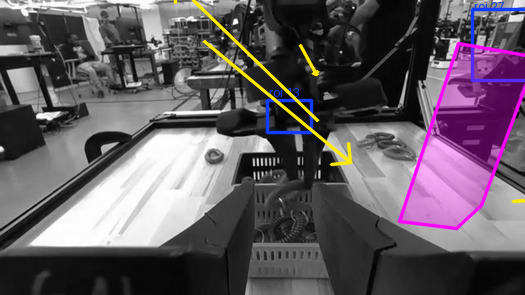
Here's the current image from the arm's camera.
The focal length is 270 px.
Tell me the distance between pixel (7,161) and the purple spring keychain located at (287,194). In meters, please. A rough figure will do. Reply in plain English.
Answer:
As the crow flies, pixel (7,161) to the purple spring keychain located at (287,194) is 3.7 m.
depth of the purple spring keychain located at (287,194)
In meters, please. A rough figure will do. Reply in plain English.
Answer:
The range from the camera to the purple spring keychain located at (287,194) is 0.3 m.
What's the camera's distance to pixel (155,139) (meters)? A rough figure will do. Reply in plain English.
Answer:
From the lens, pixel (155,139) is about 0.7 m away.
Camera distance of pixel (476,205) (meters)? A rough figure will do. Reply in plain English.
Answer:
From the viewpoint of this photo, pixel (476,205) is 0.4 m away.
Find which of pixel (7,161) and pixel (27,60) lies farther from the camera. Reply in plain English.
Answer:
Comparing pixel (7,161) with pixel (27,60), the object at greater depth is pixel (27,60).
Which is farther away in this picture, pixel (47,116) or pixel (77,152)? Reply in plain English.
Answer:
Of pixel (47,116) and pixel (77,152), the more remote from the camera is pixel (47,116).
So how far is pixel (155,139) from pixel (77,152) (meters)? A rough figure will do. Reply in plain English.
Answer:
The 3D distance between pixel (155,139) and pixel (77,152) comes to 2.8 m.
